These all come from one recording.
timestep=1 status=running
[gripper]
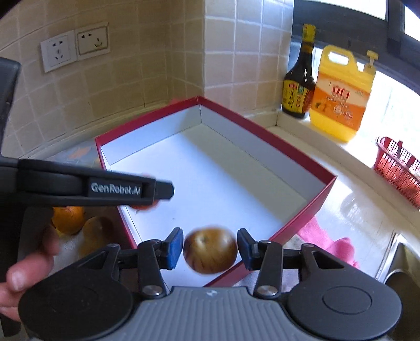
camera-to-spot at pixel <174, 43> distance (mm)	378
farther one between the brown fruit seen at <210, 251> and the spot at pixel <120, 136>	spot at pixel <120, 136>
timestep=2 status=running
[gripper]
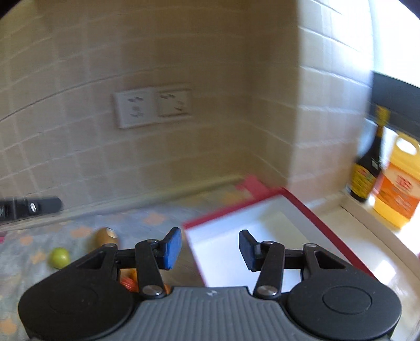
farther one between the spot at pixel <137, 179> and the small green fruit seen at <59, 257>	spot at pixel <137, 179>
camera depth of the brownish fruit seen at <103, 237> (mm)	345
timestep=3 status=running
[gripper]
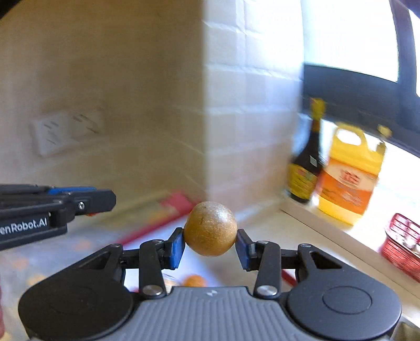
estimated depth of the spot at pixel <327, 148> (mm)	402
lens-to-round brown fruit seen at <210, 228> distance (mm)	121
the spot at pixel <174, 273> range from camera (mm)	316
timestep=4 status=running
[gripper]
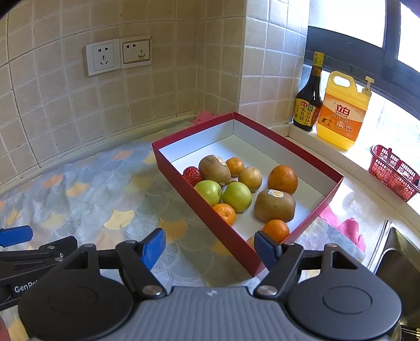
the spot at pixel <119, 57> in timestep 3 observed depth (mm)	334
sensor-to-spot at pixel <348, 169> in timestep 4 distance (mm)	483
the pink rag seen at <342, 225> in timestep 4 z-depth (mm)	286
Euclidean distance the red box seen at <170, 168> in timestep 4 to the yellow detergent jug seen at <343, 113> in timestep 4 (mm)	502
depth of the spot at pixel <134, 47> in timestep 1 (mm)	374
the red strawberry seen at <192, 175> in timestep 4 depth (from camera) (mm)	342
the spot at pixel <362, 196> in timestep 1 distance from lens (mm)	332
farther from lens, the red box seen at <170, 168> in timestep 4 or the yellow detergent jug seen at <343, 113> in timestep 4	yellow detergent jug
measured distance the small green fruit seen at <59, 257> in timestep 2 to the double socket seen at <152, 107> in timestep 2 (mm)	387
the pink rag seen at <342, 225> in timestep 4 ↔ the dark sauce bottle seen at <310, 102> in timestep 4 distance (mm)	408
